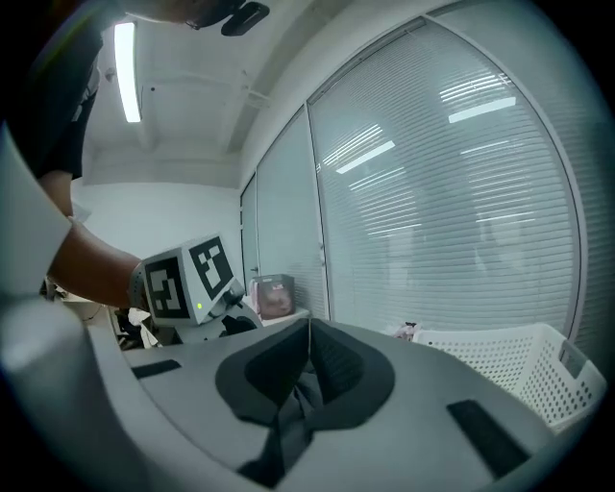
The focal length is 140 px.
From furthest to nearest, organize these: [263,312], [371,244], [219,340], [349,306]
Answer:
[263,312], [349,306], [371,244], [219,340]

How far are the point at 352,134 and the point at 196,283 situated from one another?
88.7cm

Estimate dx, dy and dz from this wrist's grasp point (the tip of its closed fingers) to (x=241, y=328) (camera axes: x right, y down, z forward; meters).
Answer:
(-0.091, 0.069, 0.080)

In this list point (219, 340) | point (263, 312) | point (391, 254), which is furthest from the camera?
point (263, 312)

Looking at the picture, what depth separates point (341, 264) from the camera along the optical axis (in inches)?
29.23

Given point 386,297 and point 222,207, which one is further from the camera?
point 222,207

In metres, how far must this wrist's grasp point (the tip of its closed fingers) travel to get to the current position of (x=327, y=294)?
0.74

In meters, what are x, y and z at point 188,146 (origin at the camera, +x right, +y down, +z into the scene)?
(-2.360, -1.962, 2.050)

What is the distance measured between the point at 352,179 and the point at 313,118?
2.122 feet

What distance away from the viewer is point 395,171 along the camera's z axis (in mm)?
503

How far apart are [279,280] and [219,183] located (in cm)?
250.3

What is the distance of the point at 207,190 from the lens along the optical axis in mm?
2223

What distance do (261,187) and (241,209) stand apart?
3.589 feet

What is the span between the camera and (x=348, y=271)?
2.327 ft

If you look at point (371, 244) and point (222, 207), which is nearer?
point (371, 244)

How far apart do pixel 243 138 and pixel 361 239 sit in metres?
3.15

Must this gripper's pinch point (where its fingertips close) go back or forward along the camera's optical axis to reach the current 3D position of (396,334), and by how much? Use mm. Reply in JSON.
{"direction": "forward", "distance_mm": 222}

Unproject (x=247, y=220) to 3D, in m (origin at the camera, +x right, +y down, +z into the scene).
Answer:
(-0.925, -0.382, 2.104)

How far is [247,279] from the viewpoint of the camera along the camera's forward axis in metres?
2.20

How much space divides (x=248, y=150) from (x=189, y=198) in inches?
51.86

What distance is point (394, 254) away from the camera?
53.2 centimetres

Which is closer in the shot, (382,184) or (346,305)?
(382,184)

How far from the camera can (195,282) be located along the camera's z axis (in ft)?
0.34

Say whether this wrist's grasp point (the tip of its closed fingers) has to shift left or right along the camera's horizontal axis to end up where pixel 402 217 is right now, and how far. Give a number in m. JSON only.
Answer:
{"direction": "right", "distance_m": 0.373}

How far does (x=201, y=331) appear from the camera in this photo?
0.386ft

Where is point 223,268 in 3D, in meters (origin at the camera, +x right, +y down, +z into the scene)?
(-0.094, 0.026, 0.148)

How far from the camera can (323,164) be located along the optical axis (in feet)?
2.67
